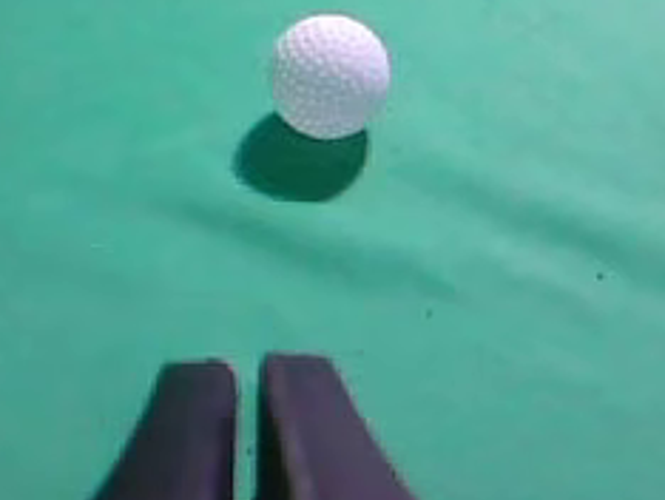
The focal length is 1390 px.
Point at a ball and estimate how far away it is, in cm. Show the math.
Pixel: (331, 66)
Opposite edges: (331, 15), (331, 137)
Size in pixels = 137 − 15 = 122 px
Physical size ≈ 3.9 cm
Depth = focal length × physical size / size in pixels = 1390 × 3.9 / 122 = 44.4 cm
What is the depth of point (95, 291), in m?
0.416
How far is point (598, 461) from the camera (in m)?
0.368
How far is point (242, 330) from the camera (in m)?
0.404
